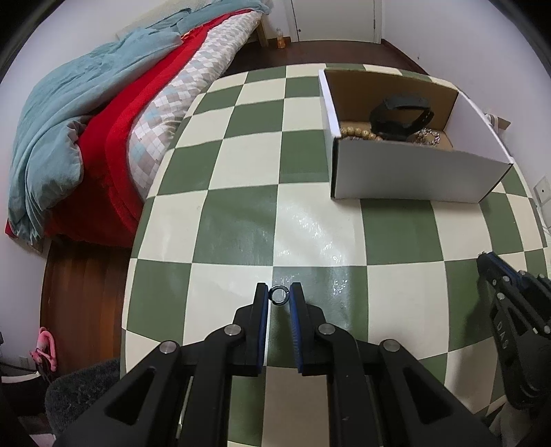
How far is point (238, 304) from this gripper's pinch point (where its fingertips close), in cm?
4.7

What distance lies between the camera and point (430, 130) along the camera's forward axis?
0.639 ft

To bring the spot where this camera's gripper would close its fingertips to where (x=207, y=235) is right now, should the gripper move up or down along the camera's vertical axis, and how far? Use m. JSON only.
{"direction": "up", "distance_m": 0.033}

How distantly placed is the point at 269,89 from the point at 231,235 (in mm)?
251

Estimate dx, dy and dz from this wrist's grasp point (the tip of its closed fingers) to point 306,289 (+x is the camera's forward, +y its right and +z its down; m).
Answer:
(0.025, 0.022, 0.008)

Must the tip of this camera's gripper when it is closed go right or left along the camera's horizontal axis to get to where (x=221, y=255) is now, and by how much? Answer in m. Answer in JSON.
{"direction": "left", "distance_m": 0.048}

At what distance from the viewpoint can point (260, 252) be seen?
17.4 centimetres

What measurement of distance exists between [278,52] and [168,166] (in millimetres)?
1868

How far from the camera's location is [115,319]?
621 millimetres

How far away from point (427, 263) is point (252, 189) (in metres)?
0.174

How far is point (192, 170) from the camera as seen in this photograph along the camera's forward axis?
9.00 inches

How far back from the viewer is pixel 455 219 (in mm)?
151

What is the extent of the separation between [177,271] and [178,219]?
5.6 cm

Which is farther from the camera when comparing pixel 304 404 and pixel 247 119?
pixel 247 119

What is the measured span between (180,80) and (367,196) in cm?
48.3

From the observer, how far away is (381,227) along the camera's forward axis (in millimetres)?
164

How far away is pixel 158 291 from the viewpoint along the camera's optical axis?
6.87 inches

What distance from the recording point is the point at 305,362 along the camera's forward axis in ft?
0.200

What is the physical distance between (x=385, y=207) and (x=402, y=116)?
0.134 meters

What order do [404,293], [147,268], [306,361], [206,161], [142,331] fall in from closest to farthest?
[306,361], [404,293], [142,331], [147,268], [206,161]

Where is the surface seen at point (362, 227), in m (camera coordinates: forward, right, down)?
(0.167, 0.071, -0.005)

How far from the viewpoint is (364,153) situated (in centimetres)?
12.5

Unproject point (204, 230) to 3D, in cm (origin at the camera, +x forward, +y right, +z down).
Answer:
(19.2, -6.9, -0.3)

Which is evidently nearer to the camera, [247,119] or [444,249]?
[444,249]

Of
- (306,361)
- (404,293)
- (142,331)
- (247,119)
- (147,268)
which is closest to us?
(306,361)

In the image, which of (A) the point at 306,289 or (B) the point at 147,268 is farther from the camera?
(B) the point at 147,268

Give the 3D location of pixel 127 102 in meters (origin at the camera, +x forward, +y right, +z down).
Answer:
(0.300, -0.319, -0.280)
